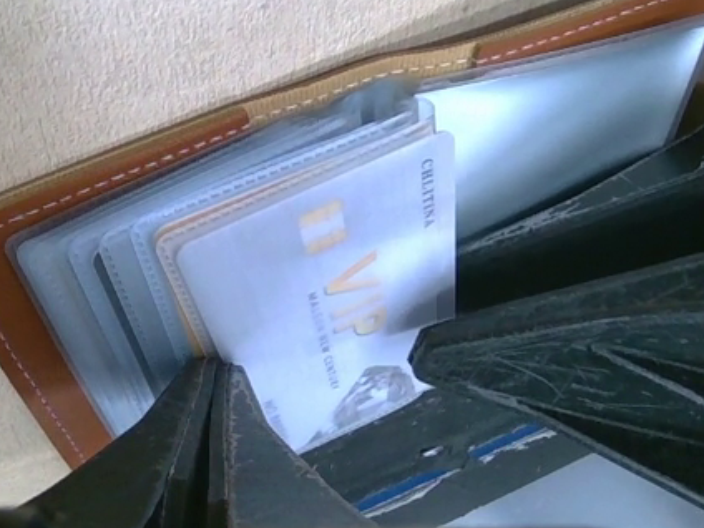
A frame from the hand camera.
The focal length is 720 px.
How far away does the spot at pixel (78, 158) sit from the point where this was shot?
11.2 centimetres, roughly.

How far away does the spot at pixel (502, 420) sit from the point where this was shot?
27.0 centimetres, roughly.

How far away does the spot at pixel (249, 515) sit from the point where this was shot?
7.2 centimetres, roughly.

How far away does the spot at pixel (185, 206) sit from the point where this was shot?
11.7 centimetres, roughly.

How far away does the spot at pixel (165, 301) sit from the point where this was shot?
12.7 centimetres, roughly.

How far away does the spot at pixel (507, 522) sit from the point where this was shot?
34.7 centimetres, roughly.

